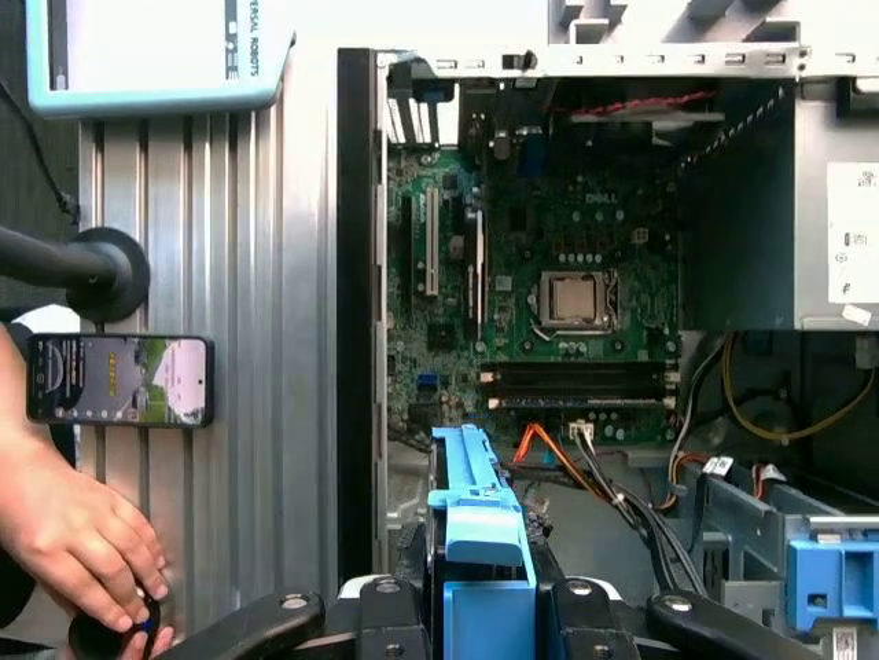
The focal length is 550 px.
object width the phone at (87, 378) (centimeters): 8
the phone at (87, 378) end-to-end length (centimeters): 16
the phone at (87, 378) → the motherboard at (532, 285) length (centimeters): 39
